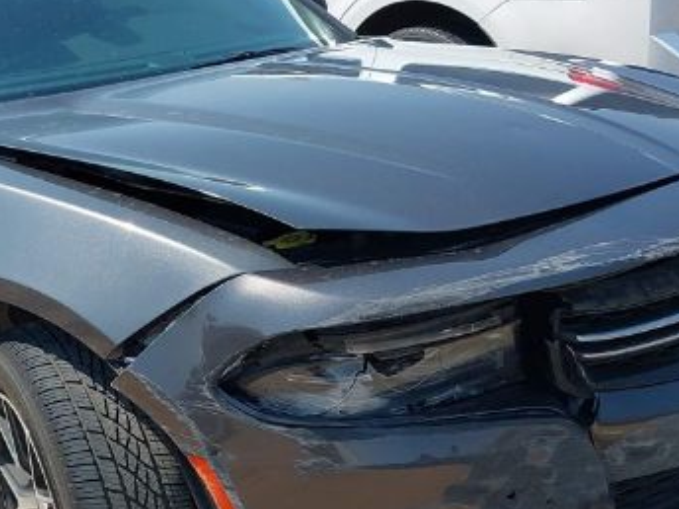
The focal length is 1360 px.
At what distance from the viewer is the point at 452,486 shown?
2.32 metres

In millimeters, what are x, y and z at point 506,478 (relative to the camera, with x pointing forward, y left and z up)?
(2356, -281, -382)

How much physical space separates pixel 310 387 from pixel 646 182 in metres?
0.81

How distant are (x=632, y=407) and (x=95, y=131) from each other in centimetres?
119

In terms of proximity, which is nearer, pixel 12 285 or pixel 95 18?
pixel 12 285

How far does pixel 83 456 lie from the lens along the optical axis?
2469mm

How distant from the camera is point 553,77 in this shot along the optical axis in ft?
11.0

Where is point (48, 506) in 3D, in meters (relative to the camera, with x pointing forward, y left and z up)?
(2.67, 0.58, -0.50)

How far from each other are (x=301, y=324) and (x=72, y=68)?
4.41ft

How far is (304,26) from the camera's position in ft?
12.9

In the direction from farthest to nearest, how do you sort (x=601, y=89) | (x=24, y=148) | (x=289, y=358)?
(x=601, y=89) → (x=24, y=148) → (x=289, y=358)

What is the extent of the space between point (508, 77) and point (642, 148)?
1.86 feet

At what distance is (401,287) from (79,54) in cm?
141

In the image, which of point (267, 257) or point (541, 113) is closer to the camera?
point (267, 257)

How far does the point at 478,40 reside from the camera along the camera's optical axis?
5.95 meters

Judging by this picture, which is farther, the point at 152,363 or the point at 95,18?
the point at 95,18

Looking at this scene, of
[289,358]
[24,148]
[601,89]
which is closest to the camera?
[289,358]

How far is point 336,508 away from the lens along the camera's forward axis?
7.50ft

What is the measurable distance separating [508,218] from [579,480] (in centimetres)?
47

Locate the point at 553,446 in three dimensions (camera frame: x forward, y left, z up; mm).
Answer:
(2387, -363, -331)

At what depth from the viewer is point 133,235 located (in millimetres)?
2437

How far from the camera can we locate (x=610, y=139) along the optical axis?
2.84 m

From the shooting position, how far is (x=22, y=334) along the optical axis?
2.67m
